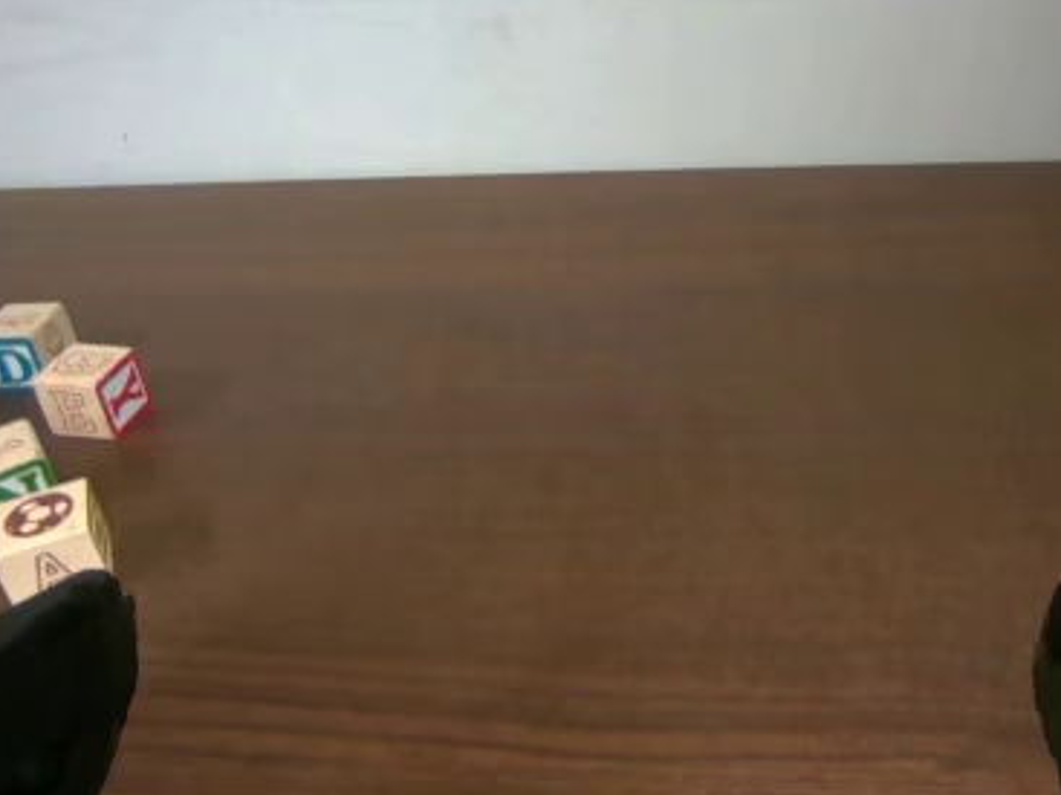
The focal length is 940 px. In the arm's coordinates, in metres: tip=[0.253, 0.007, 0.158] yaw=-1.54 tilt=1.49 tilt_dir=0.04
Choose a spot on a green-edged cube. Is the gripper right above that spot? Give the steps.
Green-edged cube: at (1, 469)
Where the gripper would land: below the image
Error right in the image ≈ -0.223 m
Error up in the image ≈ 0.197 m
Image right, in the arm's axes = (cos(yaw), sin(yaw)) = (cos(-1.54), sin(-1.54)) = (0.031, -1.000)
Image up, in the arm's axes = (-sin(yaw), cos(yaw)) = (1.000, 0.031)
Move = error right · image right + error up · image up = -0.223 · (0.031, -1.000) + 0.197 · (1.000, 0.031) = (0.190, 0.229) m
Target = tip + move = (0.253, 0.007) + (0.190, 0.229) = (0.443, 0.236) m
Length of the move = √(0.190² + 0.229²) = 0.298 m
Lined up (within 0.02 m)? 0.298 ≥ 0.02, so no
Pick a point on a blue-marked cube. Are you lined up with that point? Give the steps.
Blue-marked cube: at (27, 331)
Where the gripper would land: below the image
Error right in the image ≈ -0.265 m
Error up in the image ≈ 0.294 m
Image right, in the arm's axes = (cos(yaw), sin(yaw)) = (cos(-1.54), sin(-1.54)) = (0.031, -1.000)
Image up, in the arm's axes = (-sin(yaw), cos(yaw)) = (1.000, 0.031)
Move = error right · image right + error up · image up = -0.265 · (0.031, -1.000) + 0.294 · (1.000, 0.031) = (0.286, 0.274) m
Target = tip + move = (0.253, 0.007) + (0.286, 0.274) = (0.539, 0.281) m
Length of the move = √(0.286² + 0.274²) = 0.396 m
Lined up (within 0.02 m)? 0.396 ≥ 0.02, so no
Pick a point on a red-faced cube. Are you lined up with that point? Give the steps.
Red-faced cube: at (91, 385)
Where the gripper would land: below the image
Error right in the image ≈ -0.214 m
Error up in the image ≈ 0.250 m
Image right, in the arm's axes = (cos(yaw), sin(yaw)) = (cos(-1.54), sin(-1.54)) = (0.031, -1.000)
Image up, in the arm's axes = (-sin(yaw), cos(yaw)) = (1.000, 0.031)
Move = error right · image right + error up · image up = -0.214 · (0.031, -1.000) + 0.250 · (1.000, 0.031) = (0.243, 0.222) m
Target = tip + move = (0.253, 0.007) + (0.243, 0.222) = (0.496, 0.229) m
Length of the move = √(0.243² + 0.222²) = 0.329 m
Lined up (within 0.02 m)? 0.329 ≥ 0.02, so no
